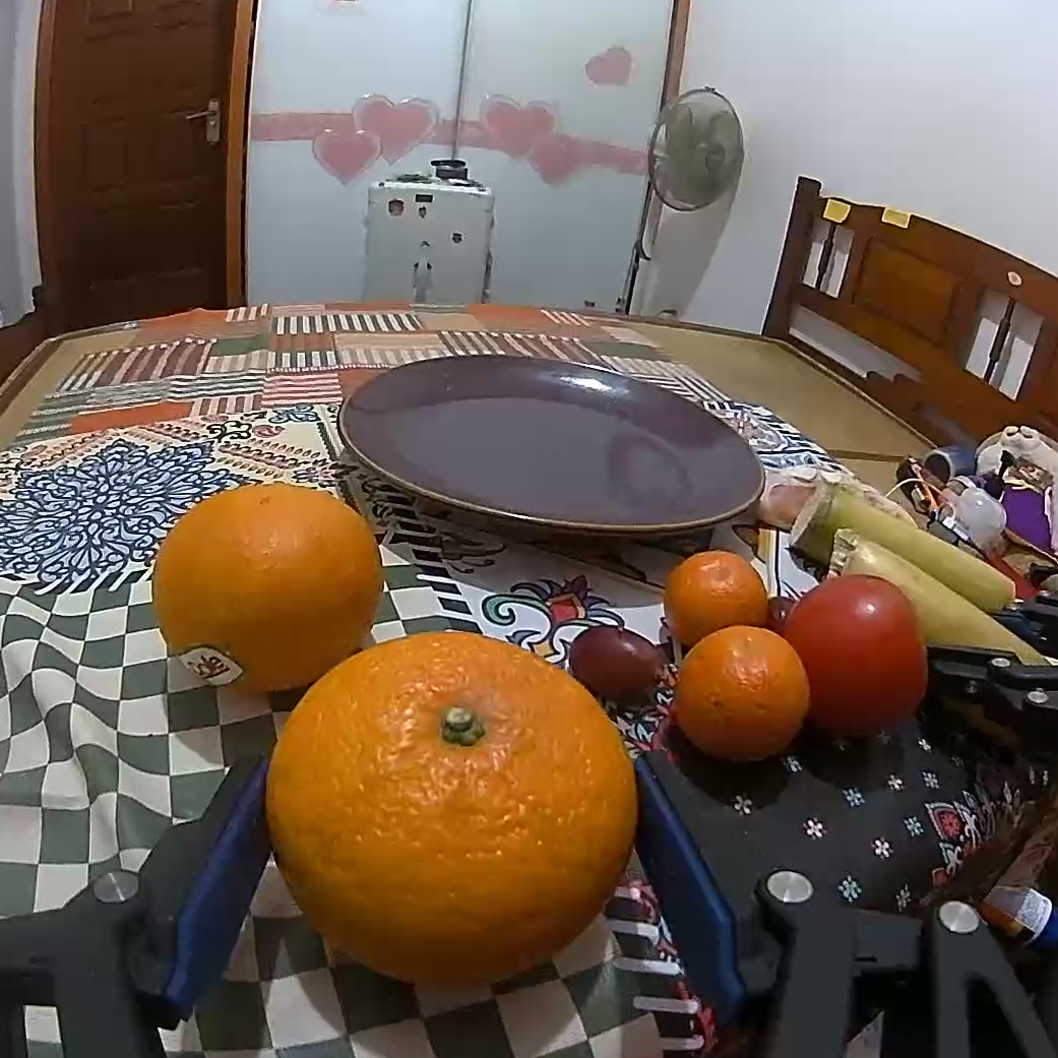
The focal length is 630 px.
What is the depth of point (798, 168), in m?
1.29
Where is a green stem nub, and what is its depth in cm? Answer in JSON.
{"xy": [461, 726], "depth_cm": 9.3}
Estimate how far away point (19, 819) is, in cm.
12.1
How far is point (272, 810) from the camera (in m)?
0.10
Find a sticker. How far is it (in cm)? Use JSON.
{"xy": [212, 667], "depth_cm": 14.4}
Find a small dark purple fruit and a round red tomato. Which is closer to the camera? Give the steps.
Small dark purple fruit: at (615, 661), depth: about 17.0 cm
Round red tomato: at (859, 656), depth: about 14.3 cm
Comparison: 14.3 < 17.0
Answer: round red tomato
